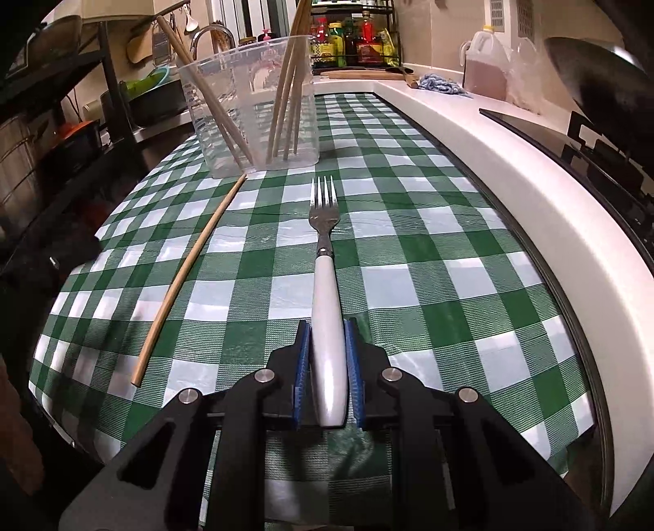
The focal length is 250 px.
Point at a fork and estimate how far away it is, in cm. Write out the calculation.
Pixel: (325, 282)
Edges: (312, 303), (339, 301)
Span in pixels = √((339 − 312)² + (303 − 301)²) = 27 px
True span ≈ 1.5 cm
Depth = focal length × true span / span in pixels = 250 × 1.5 / 27 = 13.9 cm
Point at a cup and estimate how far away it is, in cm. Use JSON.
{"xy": [254, 110], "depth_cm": 22.2}
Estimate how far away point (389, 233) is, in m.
0.179
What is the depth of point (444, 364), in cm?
11.1
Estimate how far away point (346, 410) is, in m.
0.094
